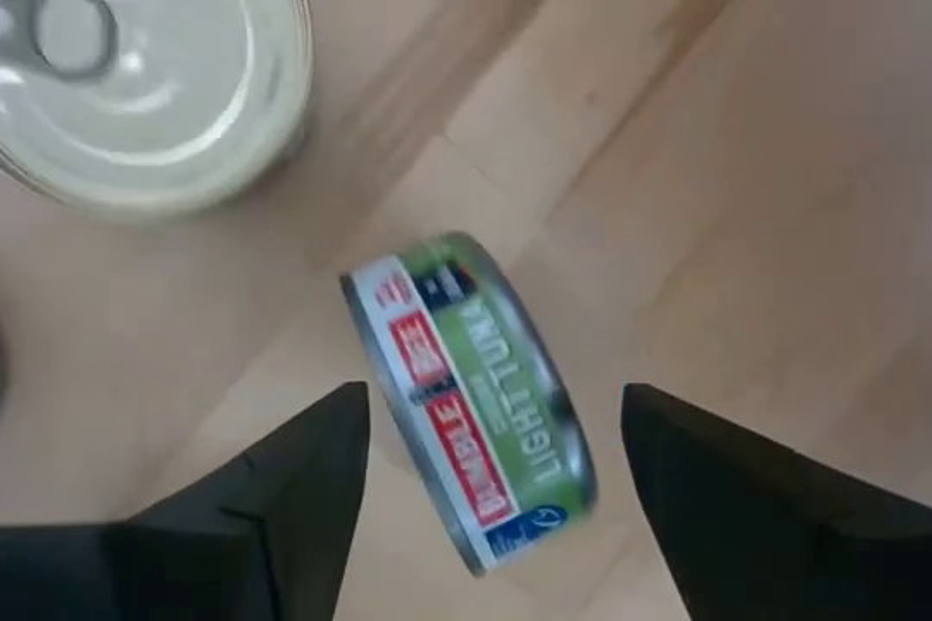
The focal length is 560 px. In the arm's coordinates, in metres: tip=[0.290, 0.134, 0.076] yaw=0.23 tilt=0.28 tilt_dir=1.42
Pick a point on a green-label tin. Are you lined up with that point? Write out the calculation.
Green-label tin: at (477, 406)
Where the gripper would land: (498, 407)
Offset right in the image ~ -0.004 m
Offset up in the image ~ 0.000 m
Image right, in the arm's axes = (cos(yaw), sin(yaw)) = (cos(0.23), sin(0.23)) = (0.974, 0.228)
Image up, in the arm's axes = (-sin(yaw), cos(yaw)) = (-0.228, 0.974)
Move = offset right * image right + offset up * image up = -0.004 * (0.974, 0.228) + 0.000 * (-0.228, 0.974) = (-0.004, -0.001) m
Target = tip + move = (0.290, 0.134) + (-0.004, -0.001) = (0.286, 0.133) m
Distance to move = sqrt((-0.004)**2 + (-0.001)**2) = 0.004 m
Lined up (within 0.02 m)? 0.004 < 0.02, so yes
